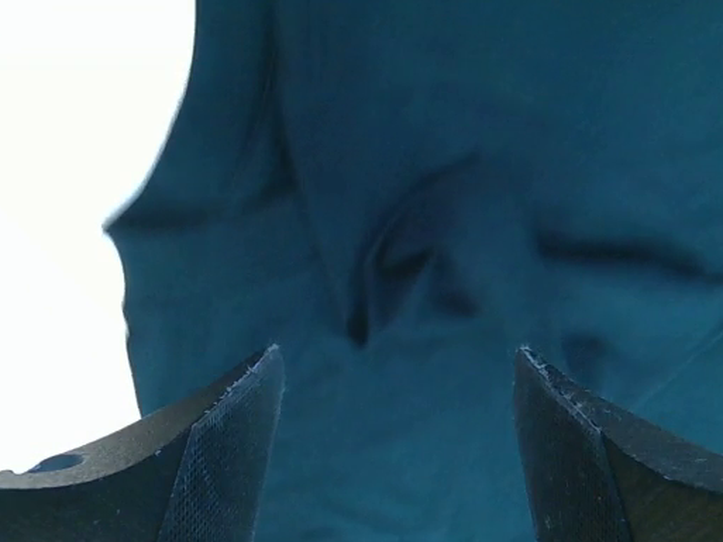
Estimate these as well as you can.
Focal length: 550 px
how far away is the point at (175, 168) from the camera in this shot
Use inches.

7.1 in

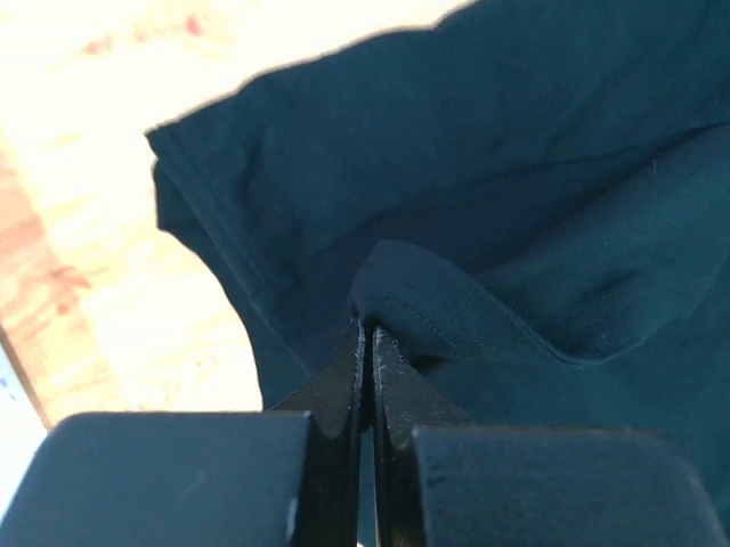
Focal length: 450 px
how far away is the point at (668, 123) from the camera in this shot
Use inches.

8.7 in

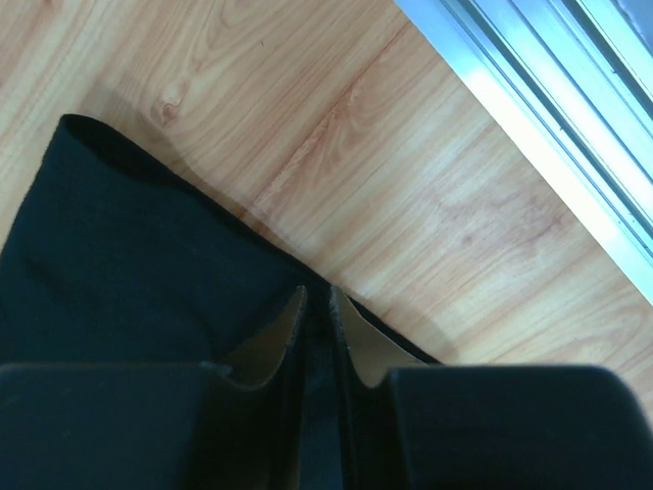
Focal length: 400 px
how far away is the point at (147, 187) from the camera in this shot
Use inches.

5.7 in

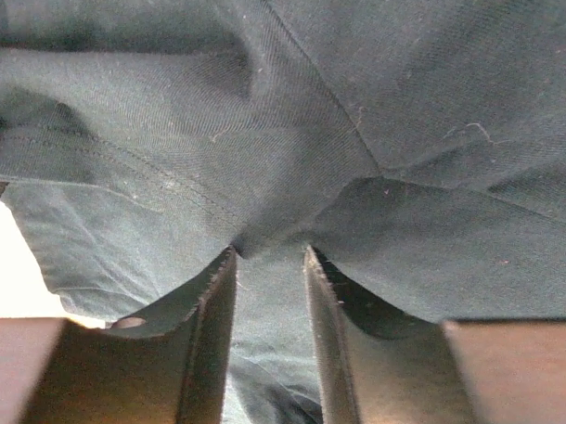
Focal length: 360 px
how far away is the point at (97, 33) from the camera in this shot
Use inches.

4.9 in

